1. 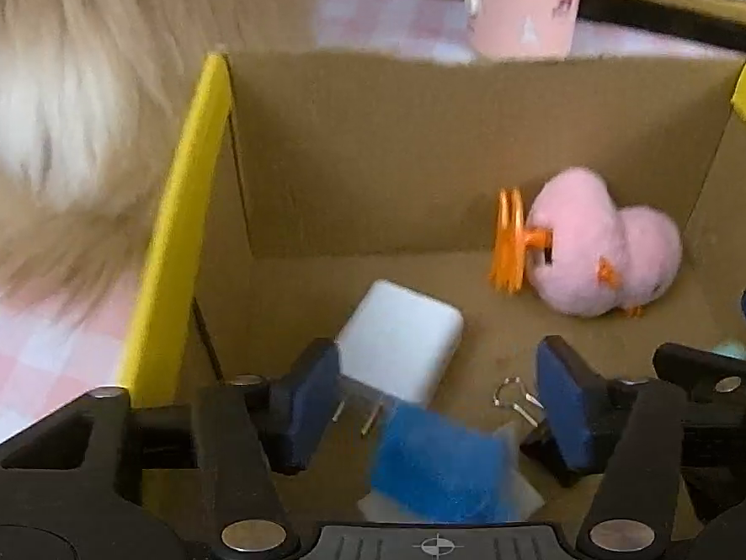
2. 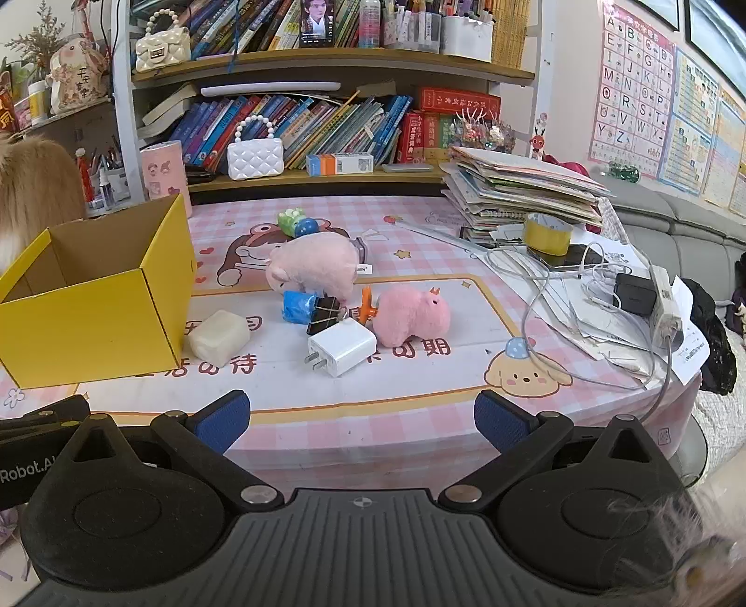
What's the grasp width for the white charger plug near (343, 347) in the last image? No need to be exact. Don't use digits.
Five centimetres.
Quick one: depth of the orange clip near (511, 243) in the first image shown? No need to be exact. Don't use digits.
Twenty-eight centimetres.
